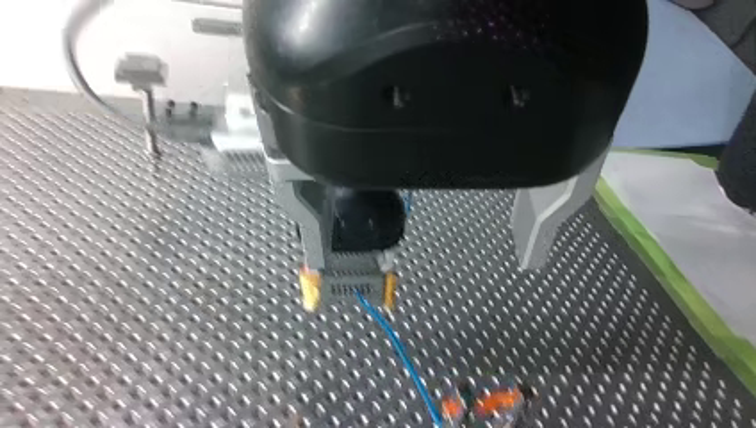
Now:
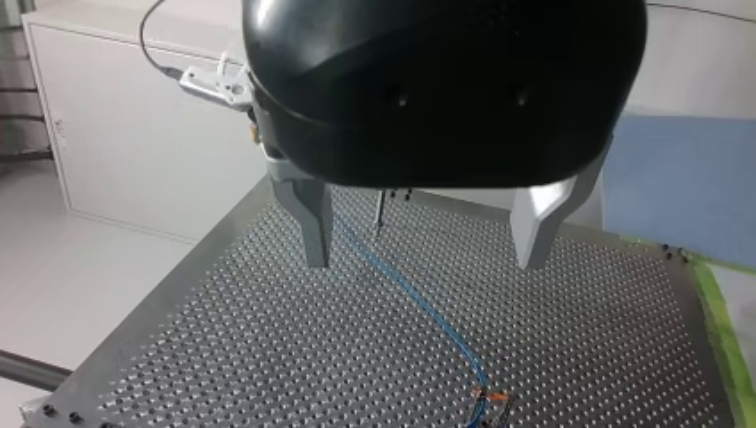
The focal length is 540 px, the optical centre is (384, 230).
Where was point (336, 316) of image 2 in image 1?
[101, 312]
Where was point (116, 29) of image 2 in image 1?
out of view
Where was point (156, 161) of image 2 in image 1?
out of view
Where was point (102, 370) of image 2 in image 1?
out of view
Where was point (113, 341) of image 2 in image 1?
out of view
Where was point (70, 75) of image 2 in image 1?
out of view
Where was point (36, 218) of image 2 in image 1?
out of view
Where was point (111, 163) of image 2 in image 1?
out of view
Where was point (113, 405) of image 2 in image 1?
out of view
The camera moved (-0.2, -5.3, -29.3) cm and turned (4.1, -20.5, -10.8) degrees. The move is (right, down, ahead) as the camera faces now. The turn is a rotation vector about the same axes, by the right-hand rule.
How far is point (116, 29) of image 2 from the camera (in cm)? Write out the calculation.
Match in image 1: out of view, so can't triangulate
Estimated depth ≈ 159.4 cm
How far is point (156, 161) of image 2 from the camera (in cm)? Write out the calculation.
Match in image 1: out of view, so can't triangulate
Estimated depth ≈ 179.4 cm
